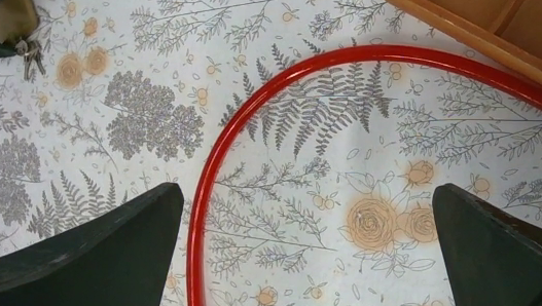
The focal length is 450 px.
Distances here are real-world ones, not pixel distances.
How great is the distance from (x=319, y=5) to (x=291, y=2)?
0.087ft

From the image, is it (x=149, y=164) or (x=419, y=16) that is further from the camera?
(x=149, y=164)

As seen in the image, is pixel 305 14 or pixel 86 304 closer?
pixel 86 304

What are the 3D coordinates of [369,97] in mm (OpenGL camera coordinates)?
(79, 45, -350)

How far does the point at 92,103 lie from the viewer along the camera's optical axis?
0.49 metres

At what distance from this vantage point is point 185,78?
43.2 cm

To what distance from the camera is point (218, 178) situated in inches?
16.41

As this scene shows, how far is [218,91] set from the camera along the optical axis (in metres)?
0.41

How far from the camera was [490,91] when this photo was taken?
30.9 cm

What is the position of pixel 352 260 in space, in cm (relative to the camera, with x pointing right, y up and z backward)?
(6.6, -8.7, -36.0)

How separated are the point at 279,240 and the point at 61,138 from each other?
282 millimetres

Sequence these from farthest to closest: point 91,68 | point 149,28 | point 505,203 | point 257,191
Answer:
point 91,68, point 149,28, point 257,191, point 505,203

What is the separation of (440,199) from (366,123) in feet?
0.71

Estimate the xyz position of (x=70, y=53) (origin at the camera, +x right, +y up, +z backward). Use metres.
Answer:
(-0.219, 0.109, -0.501)

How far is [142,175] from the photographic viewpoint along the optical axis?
458mm

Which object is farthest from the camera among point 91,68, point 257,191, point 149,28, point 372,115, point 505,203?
point 91,68

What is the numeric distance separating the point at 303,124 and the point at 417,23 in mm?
122

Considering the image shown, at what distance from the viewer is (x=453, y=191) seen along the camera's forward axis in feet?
0.42

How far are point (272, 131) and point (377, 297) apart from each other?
0.532ft

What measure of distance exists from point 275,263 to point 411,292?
4.64 inches

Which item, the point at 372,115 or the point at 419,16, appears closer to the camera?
the point at 419,16

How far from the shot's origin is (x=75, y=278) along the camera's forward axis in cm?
8.7

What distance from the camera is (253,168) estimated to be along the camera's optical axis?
400mm
